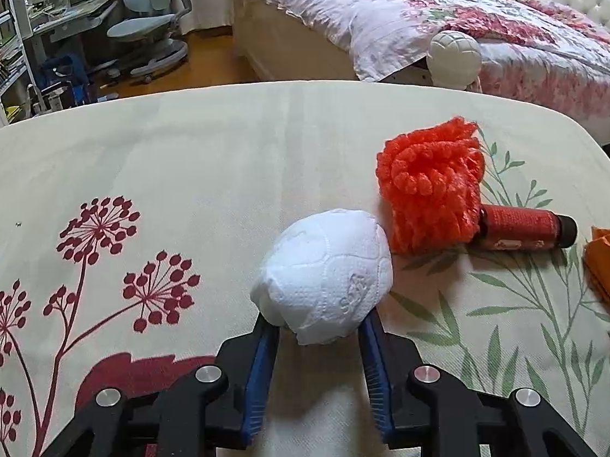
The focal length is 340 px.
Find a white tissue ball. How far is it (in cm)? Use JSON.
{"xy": [323, 276], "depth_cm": 9.5}
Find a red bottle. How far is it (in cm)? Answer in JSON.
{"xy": [504, 227], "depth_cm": 14.8}
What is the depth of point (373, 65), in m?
0.508
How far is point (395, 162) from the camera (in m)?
0.121
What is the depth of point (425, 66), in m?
0.516
